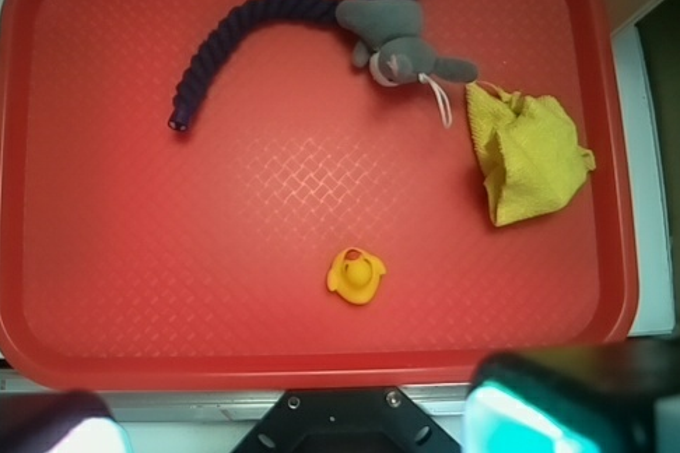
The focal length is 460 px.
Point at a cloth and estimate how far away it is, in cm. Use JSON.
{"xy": [525, 154], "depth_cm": 26.9}
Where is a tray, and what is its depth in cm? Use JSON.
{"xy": [160, 295], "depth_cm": 28.2}
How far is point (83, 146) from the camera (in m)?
0.290
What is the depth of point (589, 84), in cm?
28.7
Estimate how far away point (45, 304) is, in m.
0.281
